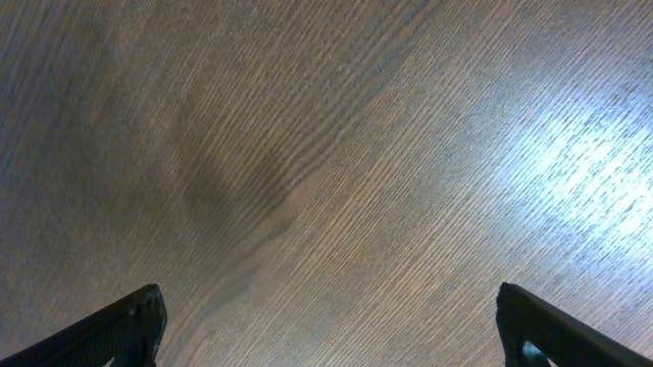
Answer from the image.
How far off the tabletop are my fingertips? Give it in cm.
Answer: I'd estimate 10.6 centimeters.
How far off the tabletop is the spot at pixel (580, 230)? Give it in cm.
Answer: Its height is 0.0 centimeters.
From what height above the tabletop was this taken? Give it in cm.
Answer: It's 19.1 centimeters up.
